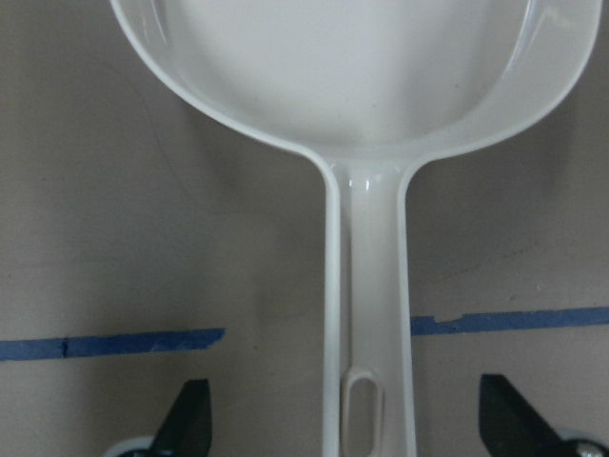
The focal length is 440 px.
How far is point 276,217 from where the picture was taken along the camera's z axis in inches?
8.88

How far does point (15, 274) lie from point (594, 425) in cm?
31.6

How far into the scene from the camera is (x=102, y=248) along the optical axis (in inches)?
8.54

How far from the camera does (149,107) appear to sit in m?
0.22

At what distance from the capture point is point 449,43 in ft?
0.76

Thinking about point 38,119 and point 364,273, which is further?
point 38,119

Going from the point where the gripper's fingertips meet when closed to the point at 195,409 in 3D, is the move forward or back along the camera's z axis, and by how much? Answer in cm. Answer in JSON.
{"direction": "back", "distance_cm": 3.4}

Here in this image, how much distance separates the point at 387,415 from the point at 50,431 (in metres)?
0.17

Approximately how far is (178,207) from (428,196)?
12.9 centimetres

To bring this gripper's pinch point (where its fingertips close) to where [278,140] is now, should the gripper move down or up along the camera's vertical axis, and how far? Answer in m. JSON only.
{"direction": "up", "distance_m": 0.092}

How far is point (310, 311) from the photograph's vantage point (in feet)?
0.75

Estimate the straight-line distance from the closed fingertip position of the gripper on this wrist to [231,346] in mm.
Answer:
82

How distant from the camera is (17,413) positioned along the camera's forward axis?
8.43 inches

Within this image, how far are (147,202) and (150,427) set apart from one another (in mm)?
113

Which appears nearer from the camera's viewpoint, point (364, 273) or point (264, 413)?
point (364, 273)

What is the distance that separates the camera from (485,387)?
0.14 meters

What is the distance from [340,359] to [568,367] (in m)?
0.16

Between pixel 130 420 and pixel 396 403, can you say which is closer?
pixel 396 403

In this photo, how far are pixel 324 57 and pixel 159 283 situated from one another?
141 millimetres

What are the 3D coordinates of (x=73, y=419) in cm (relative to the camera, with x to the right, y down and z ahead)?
(-11.5, 9.3, 21.7)

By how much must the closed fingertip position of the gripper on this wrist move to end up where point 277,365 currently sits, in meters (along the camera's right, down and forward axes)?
(-0.028, 0.012, 0.066)

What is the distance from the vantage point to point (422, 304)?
0.767ft

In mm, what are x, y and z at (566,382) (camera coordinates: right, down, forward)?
(144, 84, 243)

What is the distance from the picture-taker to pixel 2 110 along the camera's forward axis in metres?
0.21

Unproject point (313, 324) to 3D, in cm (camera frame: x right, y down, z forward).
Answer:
(0.3, 4.9, 22.8)
